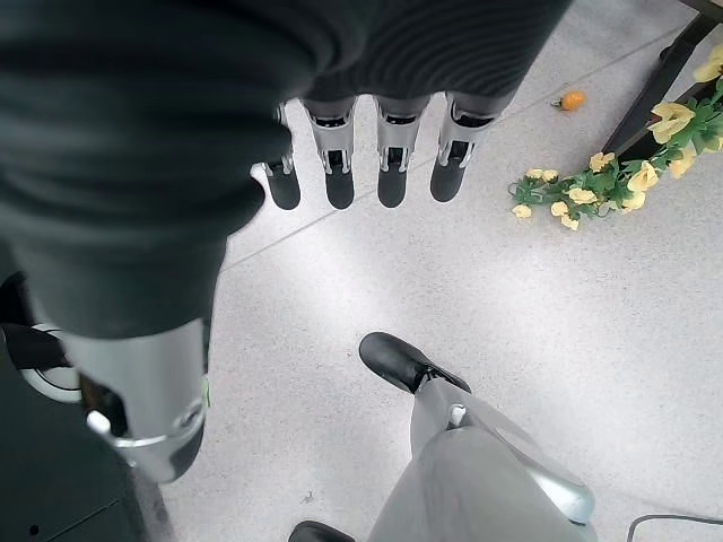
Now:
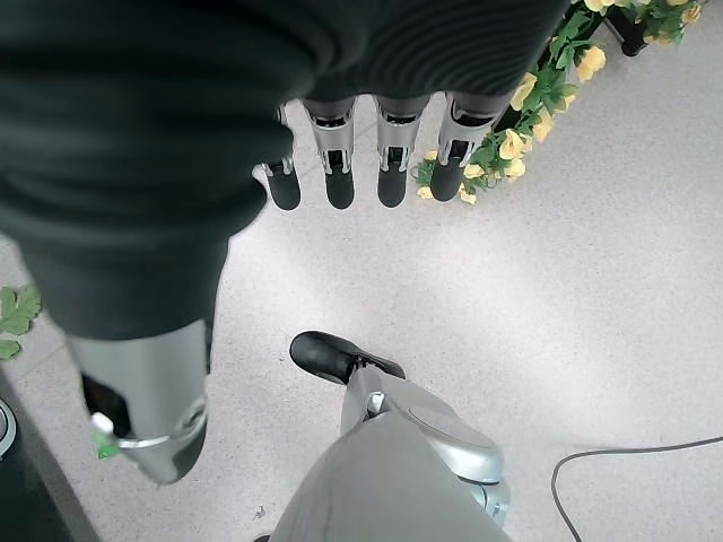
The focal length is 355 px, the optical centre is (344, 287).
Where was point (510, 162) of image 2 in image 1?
[632, 193]
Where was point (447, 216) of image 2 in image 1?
[541, 238]
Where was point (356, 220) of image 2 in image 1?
[443, 229]
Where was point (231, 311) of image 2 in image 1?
[307, 299]
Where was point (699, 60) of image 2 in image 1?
out of view
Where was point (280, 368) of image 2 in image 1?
[346, 363]
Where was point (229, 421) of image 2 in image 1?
[291, 404]
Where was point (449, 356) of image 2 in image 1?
[521, 383]
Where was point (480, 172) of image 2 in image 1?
[592, 199]
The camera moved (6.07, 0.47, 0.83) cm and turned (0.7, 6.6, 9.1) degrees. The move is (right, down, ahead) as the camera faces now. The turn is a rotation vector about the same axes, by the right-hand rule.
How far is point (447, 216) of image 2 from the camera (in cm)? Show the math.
Match in image 1: (541, 238)
Lens distortion: small
Corrected for the turn = (541, 238) rotated by (-0.7, -6.6, -9.1) degrees = (481, 219)
Shift in x = 481 - 447 = 34 px
Pixels from centre = 481 - 344 = 137 px
Depth = (focal length * move right - pixels from centre * move ahead) / shift = (355 * 6.07 - 137 * 0.83) / 34 = (2154.85 - 113.71) / 34 = 2041.14 / 34 = 60.0 cm
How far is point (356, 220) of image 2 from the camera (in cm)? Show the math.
Match in image 1: (443, 229)
Lens distortion: small
Corrected for the turn = (443, 229) rotated by (-0.7, -6.6, -9.1) degrees = (390, 223)
Shift in x = 390 - 356 = 34 px
Pixels from centre = 390 - 344 = 46 px
Depth = (focal length * move right - pixels from centre * move ahead) / shift = (355 * 6.07 - 46 * 0.83) / 34 = (2154.85 - 38.18) / 34 = 2116.67 / 34 = 62.3 cm
